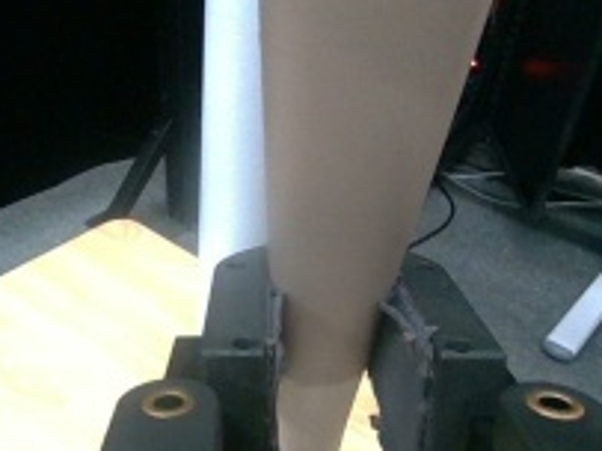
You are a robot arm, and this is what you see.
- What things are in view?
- A brown tube-like object, black gripper jaws, a white upright object, a light wooden surface, cables and a grey floor
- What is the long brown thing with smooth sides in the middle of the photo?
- Possibly a cardboard tube
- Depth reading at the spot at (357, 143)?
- 7.1 cm
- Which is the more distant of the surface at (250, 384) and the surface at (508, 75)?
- the surface at (508, 75)
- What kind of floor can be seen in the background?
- A grey, carpet-like floor
